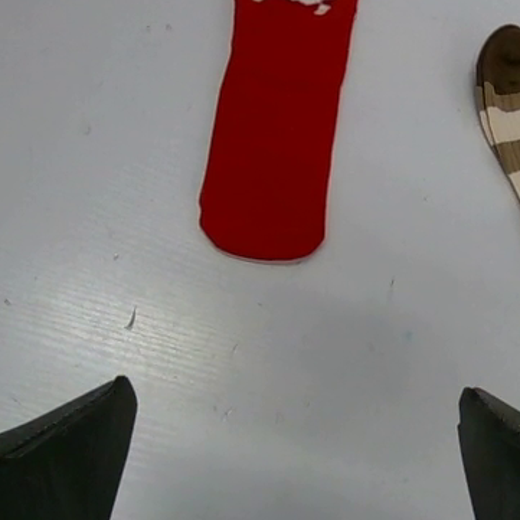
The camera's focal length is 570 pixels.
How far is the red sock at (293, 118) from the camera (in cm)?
37.5
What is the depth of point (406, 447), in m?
0.36
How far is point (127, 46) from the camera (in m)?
0.36
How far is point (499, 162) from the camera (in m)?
0.41
